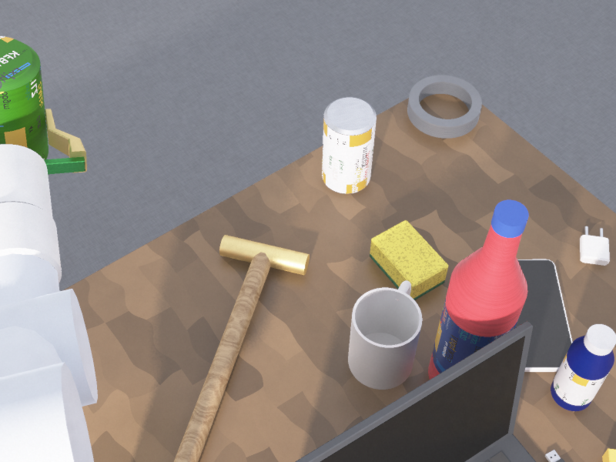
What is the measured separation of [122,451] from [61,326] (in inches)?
16.55

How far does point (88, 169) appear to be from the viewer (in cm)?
208.0

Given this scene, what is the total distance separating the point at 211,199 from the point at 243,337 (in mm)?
1036

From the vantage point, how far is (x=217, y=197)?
203.2 cm

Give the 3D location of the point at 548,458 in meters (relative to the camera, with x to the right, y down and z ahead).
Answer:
(0.260, 0.246, 0.944)

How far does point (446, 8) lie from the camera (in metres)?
2.453

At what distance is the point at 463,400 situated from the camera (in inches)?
32.78

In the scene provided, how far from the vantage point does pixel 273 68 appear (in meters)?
2.299

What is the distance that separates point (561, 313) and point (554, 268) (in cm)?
6.7

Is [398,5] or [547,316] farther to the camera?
[398,5]

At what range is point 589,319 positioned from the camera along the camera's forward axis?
1.057 metres

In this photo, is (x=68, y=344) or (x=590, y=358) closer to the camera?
(x=68, y=344)

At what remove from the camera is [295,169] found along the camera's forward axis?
119.9 centimetres

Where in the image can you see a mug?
[384,327]

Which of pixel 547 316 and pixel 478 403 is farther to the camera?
pixel 547 316

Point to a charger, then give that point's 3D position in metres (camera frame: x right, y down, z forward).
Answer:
(594, 249), at (0.363, 0.023, 1.104)

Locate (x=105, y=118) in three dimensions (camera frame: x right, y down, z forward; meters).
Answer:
(-0.505, -0.280, 2.182)

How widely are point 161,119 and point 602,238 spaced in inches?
52.43

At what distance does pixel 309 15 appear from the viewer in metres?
2.428
